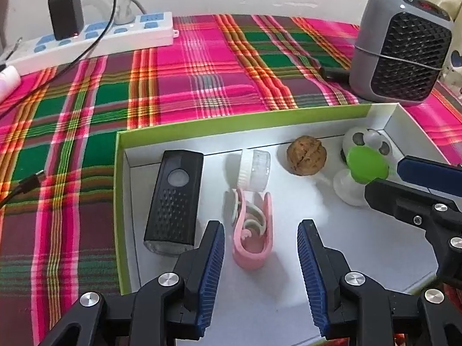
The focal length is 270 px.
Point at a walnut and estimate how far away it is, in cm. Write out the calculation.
Location: (307, 155)
Endpoints: (287, 155), (326, 155)
Apparent span = 326 - 287 = 39 px
Physical span ≈ 2.9 cm
Depth = focal length * physical span / apparent span = 270 * 2.9 / 39 = 20.1 cm
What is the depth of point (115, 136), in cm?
19.8
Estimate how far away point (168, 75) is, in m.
0.267
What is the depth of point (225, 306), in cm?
13.0
